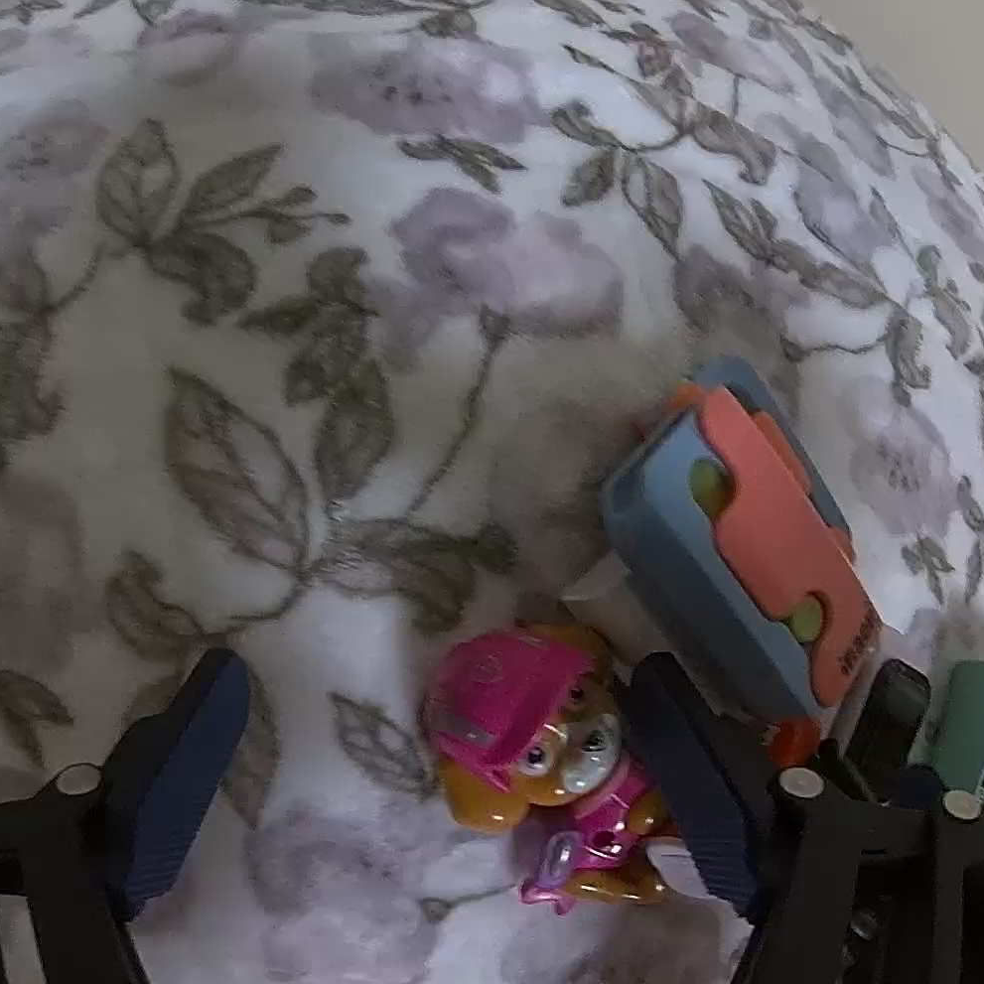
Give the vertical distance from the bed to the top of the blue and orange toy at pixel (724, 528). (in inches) It reaches 1.8 in.
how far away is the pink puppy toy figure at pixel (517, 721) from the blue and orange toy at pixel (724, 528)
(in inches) About 2.1 in.
